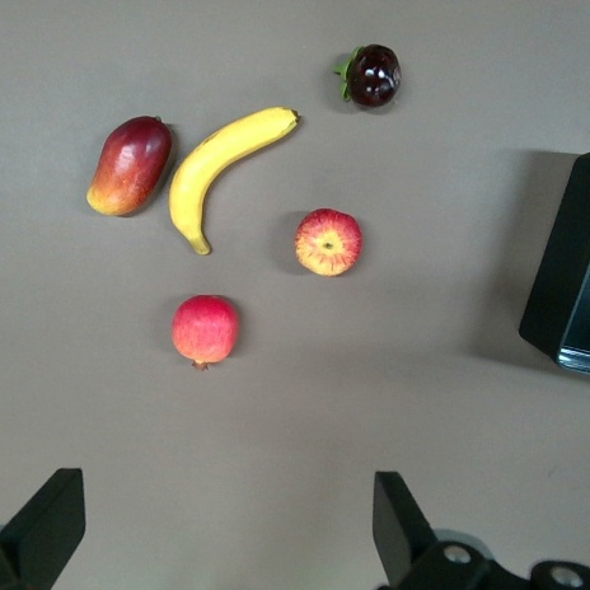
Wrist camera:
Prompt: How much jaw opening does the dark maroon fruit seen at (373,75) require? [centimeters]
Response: 6.0 cm

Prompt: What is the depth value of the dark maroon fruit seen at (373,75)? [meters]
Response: 0.506 m

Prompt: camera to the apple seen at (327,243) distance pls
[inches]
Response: 20.7 in

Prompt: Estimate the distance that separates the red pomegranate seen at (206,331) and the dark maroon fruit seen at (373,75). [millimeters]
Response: 322 mm

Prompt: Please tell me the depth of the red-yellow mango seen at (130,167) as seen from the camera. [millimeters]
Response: 527 mm

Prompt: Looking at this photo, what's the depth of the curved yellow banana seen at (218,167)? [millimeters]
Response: 545 mm

